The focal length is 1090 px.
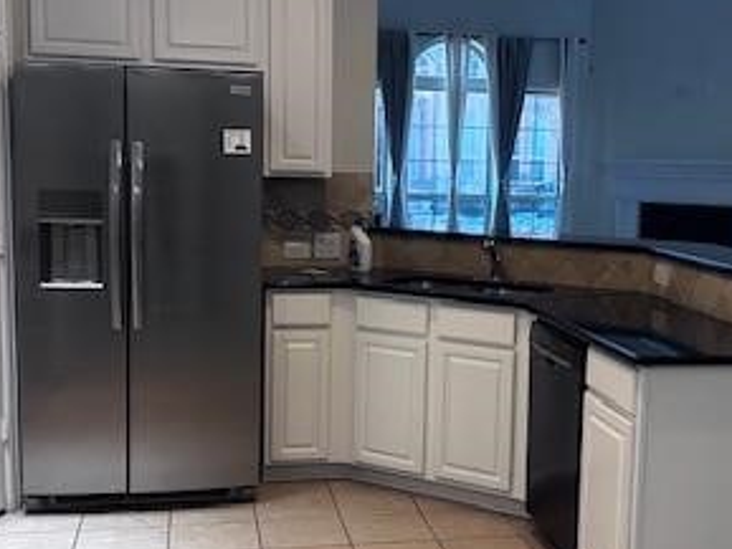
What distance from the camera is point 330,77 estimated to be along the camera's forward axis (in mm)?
4846

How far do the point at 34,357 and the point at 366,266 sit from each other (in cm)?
150

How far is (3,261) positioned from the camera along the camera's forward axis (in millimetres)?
4241

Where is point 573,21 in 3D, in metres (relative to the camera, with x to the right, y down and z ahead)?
(1.85, -2.24, 9.62)

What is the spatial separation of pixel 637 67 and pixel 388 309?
19.7ft

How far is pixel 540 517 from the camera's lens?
3.96 m

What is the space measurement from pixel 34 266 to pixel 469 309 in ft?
5.52

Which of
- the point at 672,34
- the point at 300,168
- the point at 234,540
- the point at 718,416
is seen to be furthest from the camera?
the point at 672,34

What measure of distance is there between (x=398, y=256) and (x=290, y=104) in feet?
2.91

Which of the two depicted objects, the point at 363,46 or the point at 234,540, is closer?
the point at 234,540

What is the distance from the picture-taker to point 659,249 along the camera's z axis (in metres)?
4.36

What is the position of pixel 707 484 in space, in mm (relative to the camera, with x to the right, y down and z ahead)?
(1007, 619, 3138)

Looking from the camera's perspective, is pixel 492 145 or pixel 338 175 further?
pixel 492 145

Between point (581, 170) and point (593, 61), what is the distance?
3.20 ft

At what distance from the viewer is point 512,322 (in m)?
4.18

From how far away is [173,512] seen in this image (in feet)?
14.4

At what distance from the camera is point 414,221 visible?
9756mm

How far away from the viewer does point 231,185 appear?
428 centimetres

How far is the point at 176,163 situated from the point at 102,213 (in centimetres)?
34

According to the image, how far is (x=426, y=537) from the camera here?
4099mm

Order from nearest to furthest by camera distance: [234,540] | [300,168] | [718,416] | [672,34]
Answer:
[718,416]
[234,540]
[300,168]
[672,34]

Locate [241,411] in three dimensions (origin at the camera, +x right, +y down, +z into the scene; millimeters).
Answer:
(-497, 554, 4434)

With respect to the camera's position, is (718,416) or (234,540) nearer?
(718,416)
